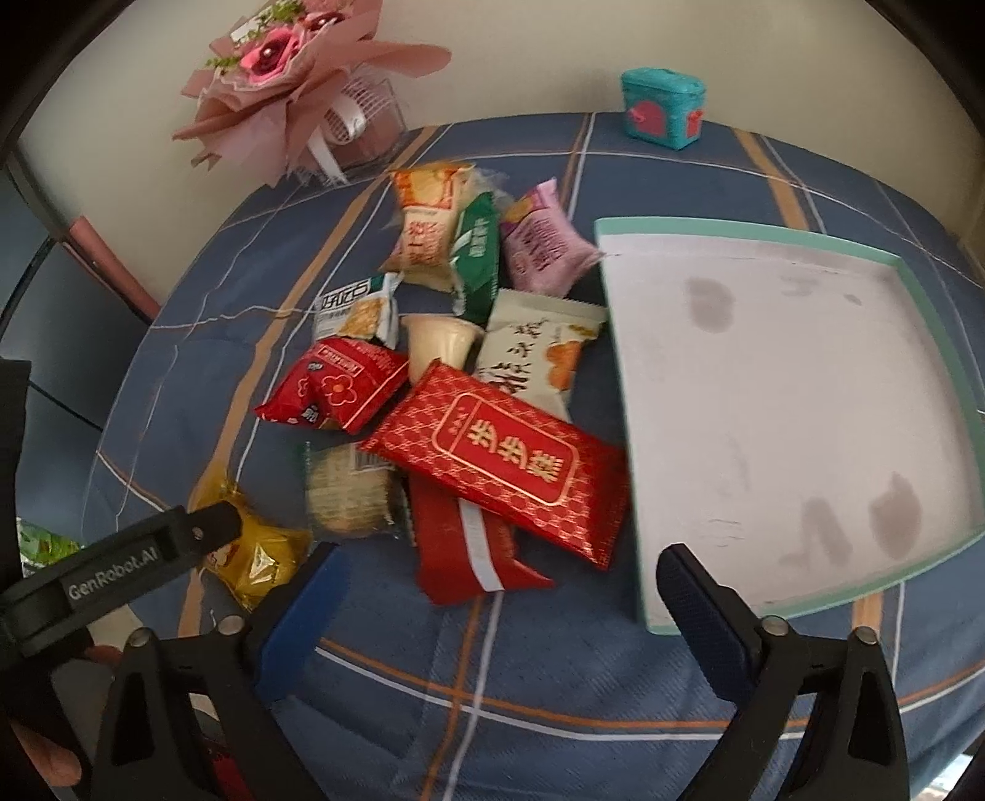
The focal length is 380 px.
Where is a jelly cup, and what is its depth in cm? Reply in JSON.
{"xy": [441, 342], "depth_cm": 19.3}
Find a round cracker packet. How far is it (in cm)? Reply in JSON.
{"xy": [348, 493], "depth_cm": 17.8}
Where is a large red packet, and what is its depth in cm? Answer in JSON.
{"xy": [499, 459], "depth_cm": 15.5}
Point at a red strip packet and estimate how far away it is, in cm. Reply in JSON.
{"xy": [459, 549], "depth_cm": 15.0}
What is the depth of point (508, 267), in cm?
22.1
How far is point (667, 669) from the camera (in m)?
0.130
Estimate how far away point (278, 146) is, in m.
0.268
